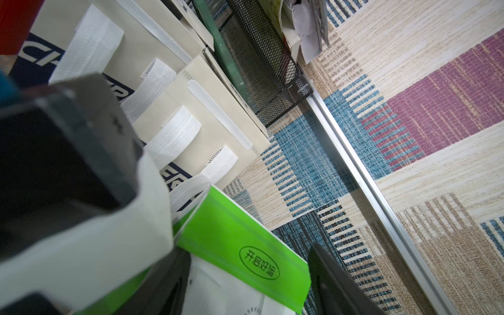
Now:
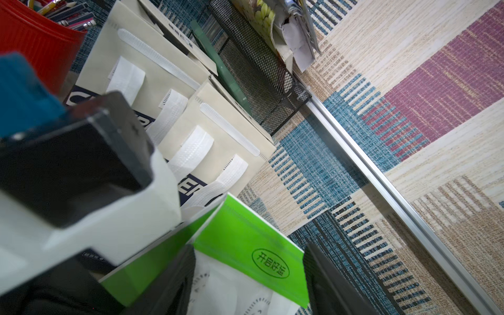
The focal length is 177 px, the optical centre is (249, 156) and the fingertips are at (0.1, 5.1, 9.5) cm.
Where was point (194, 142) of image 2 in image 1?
[177, 124]
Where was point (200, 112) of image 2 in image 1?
[188, 91]
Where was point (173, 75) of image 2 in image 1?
[159, 41]
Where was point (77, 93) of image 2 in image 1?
[33, 43]
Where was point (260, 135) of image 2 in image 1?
[254, 127]
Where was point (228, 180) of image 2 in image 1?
[214, 173]
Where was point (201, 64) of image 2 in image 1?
[195, 34]
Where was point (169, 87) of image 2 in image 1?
[154, 54]
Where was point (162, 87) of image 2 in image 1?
[145, 53]
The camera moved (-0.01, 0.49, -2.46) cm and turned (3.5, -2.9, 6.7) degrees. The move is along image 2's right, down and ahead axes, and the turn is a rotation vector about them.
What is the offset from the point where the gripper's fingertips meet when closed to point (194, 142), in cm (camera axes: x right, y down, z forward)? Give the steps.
In image 1: (177, 124)
Lens distortion: small, but non-square pixels can throw off triangulation
Depth by eye ≈ 18.6 cm
Right of the camera = (x - centre x) × depth / focal length = (194 - 249) × 18.6 / 177 = -5.8 cm
Down from the camera = (y - centre y) × depth / focal length = (142 - 156) × 18.6 / 177 = -1.5 cm
From the fingertips = (right, down, depth) - fingertips = (-5.8, -1.5, 18.6) - (0.1, 5.1, 9.5) = (-5.9, -6.6, 9.1) cm
If I closed now, would that point be between the fingertips? no
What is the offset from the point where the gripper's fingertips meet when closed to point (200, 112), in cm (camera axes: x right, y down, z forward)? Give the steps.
In image 1: (188, 91)
Lens distortion: small
Corrected for the turn = (188, 91) rotated by (-3.5, 2.9, -6.7) degrees = (193, 111)
Parallax in x = 193 - 200 = -7 px, too small to triangulate
Depth by eye ≈ 19.3 cm
Right of the camera ≈ -5.2 cm
Down from the camera ≈ -4.4 cm
From the fingertips = (right, down, depth) - fingertips = (-5.2, -4.4, 19.3) - (0.1, 5.1, 9.5) = (-5.3, -9.5, 9.8) cm
If I closed now, would that point be between the fingertips? no
